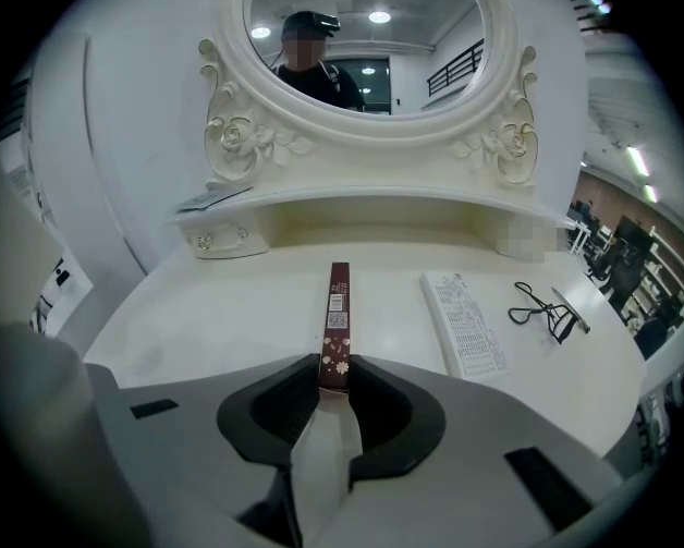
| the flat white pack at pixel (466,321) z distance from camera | 12.2 centimeters |
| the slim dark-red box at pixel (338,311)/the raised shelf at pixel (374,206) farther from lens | The raised shelf |
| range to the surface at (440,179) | 24.7 centimeters |
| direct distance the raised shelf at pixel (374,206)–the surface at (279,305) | 23.4 centimeters |
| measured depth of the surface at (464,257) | 21.3 centimeters |
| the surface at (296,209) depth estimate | 29.8 centimeters |
